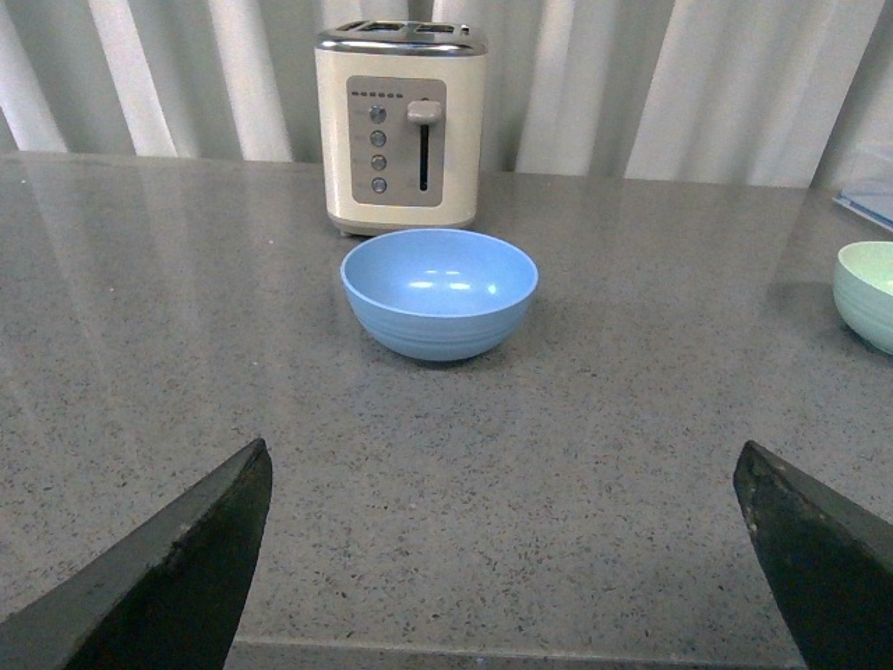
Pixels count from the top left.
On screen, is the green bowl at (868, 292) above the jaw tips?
Yes.

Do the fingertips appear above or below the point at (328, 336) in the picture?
The fingertips appear below the point at (328, 336) in the picture.

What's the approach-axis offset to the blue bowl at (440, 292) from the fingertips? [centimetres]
32.7 centimetres in the pointing direction.

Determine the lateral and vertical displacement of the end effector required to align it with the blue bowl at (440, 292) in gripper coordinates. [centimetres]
In the gripper's own frame, pointing the fingers straight at the blue bowl at (440, 292) calls for a shift of 1.3 centimetres to the left and 11.7 centimetres down.

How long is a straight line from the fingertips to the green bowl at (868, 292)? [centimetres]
41.0 centimetres in a straight line.

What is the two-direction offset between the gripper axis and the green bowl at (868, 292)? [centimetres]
Move 28.9 centimetres to the right and 9.3 centimetres down.

